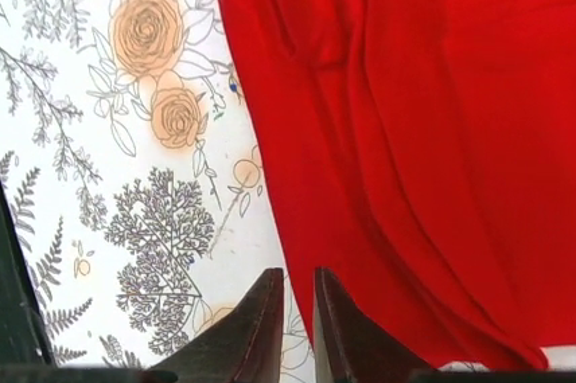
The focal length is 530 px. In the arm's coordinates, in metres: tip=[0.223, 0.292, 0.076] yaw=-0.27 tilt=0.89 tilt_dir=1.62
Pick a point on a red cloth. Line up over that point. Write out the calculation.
Red cloth: at (485, 71)
Where the gripper would land: (347, 259)
Gap right in the picture ≈ 0.047 m
Gap up in the picture ≈ 0.066 m
Picture right, in the arm's axes = (cos(yaw), sin(yaw)) = (cos(-0.27), sin(-0.27)) = (0.964, -0.267)
Picture up, in the arm's axes = (-sin(yaw), cos(yaw)) = (0.267, 0.964)
Move = gap right × picture right + gap up × picture up = 0.047 × (0.964, -0.267) + 0.066 × (0.267, 0.964) = (0.063, 0.051) m
Goal = tip + move = (0.223, 0.292) + (0.063, 0.051) = (0.286, 0.343) m
Length of the move = √(0.063² + 0.051²) = 0.081 m
Lined up to begin with (within 0.02 m)? 0.081 ≥ 0.02, so no
